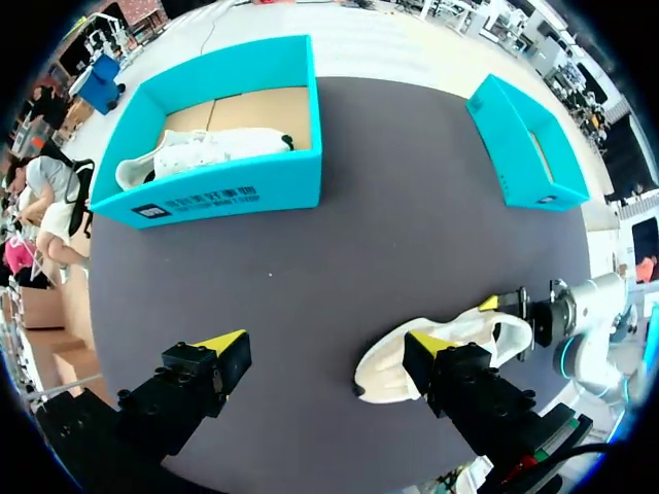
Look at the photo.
Query: Between the spot at pixel (x=193, y=358) and the spot at pixel (x=440, y=202), which is nearer the lens?
Result: the spot at pixel (x=193, y=358)
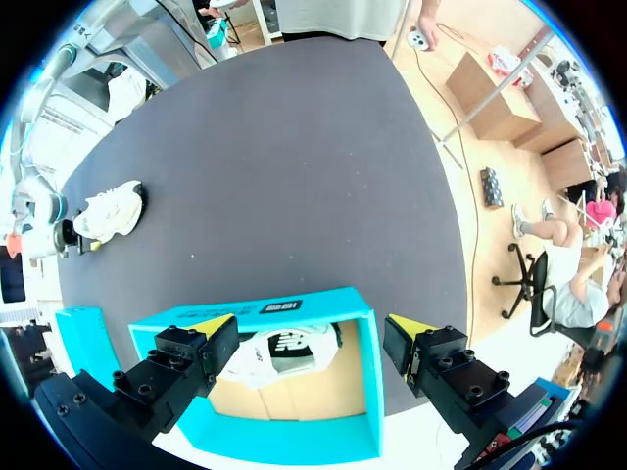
Query: Between the spot at pixel (x=316, y=298) and the spot at pixel (x=404, y=173), which is nearer the lens?
Result: the spot at pixel (x=316, y=298)
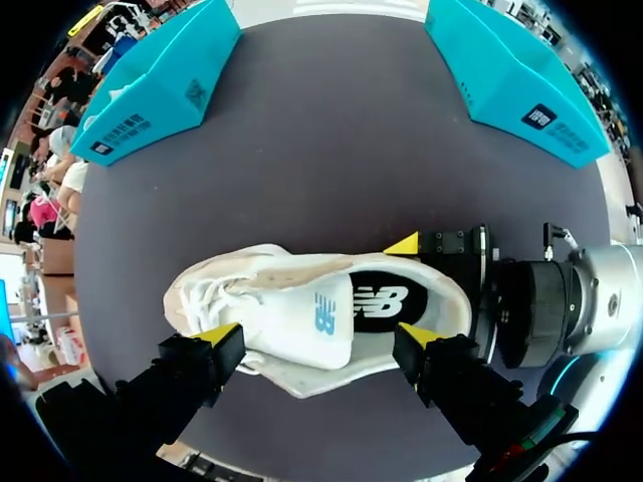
Query: Between the spot at pixel (x=430, y=269) and the spot at pixel (x=391, y=235), which is nearer the lens?
Result: the spot at pixel (x=430, y=269)
